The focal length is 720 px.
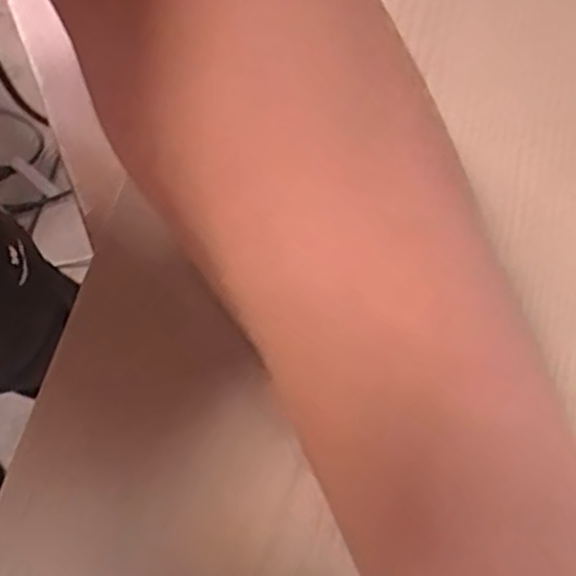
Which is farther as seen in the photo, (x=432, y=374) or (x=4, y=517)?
(x=4, y=517)

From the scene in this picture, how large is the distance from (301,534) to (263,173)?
10.3 cm

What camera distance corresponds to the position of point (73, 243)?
1.259 metres

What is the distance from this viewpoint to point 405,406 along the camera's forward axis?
157 mm

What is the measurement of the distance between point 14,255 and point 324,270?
52.1 cm

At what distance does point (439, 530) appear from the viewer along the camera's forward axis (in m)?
0.149

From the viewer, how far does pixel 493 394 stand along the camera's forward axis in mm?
157

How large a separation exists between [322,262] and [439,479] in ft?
0.167

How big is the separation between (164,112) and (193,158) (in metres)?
0.013

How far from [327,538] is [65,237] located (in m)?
1.141

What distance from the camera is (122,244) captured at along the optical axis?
24.4cm

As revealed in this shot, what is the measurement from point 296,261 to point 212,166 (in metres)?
0.032

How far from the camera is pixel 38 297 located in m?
0.726

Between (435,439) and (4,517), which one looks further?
(4,517)

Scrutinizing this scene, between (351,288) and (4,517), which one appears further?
(4,517)

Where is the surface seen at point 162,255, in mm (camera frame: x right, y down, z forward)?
(-42, -11, 237)

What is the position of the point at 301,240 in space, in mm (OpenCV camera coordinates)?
(3, -11, 165)

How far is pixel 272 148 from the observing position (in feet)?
0.546

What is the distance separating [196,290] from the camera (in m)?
0.230

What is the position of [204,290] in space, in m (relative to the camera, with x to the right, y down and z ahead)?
(-0.027, 0.001, 0.229)

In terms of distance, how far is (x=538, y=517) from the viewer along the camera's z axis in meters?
0.155
